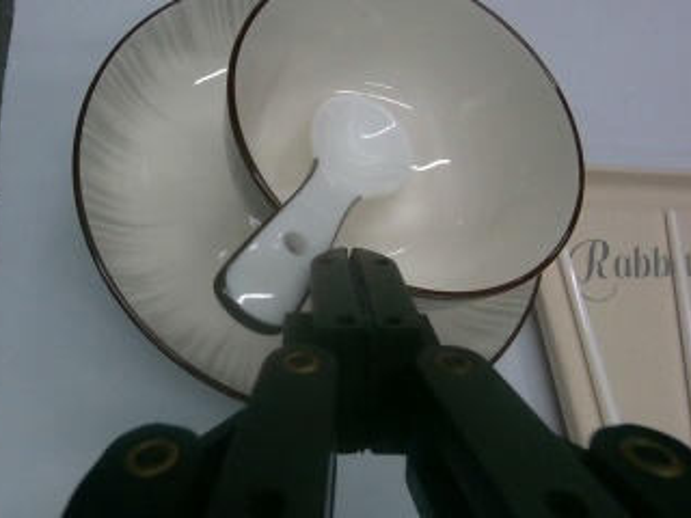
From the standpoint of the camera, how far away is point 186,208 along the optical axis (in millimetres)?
185

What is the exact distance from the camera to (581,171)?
0.157 meters

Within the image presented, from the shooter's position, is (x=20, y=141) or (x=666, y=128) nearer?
(x=20, y=141)

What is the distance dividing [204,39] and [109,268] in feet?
0.353

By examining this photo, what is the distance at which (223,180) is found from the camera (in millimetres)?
195

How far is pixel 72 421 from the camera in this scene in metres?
0.149

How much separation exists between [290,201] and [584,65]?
0.868ft

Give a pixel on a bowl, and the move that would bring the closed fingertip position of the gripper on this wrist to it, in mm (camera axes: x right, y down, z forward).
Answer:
(497, 162), offset (56, -43, 65)

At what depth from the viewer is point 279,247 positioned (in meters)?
0.105

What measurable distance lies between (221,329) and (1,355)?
0.075 metres

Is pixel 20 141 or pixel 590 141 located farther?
pixel 590 141

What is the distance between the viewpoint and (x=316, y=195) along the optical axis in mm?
125

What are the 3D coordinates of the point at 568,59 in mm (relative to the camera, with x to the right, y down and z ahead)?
(135, -122, 296)

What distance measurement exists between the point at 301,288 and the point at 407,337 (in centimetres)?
3.1

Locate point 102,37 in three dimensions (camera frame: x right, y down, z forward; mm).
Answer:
(-109, -99, 200)

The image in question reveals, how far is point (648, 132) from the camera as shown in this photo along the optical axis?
29.8 cm

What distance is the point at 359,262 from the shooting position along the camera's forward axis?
0.357 ft

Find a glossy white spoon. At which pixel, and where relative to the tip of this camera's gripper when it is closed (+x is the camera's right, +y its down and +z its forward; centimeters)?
(322,210), offset (-0.6, -2.0, 0.8)

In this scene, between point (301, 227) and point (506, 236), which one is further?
point (506, 236)
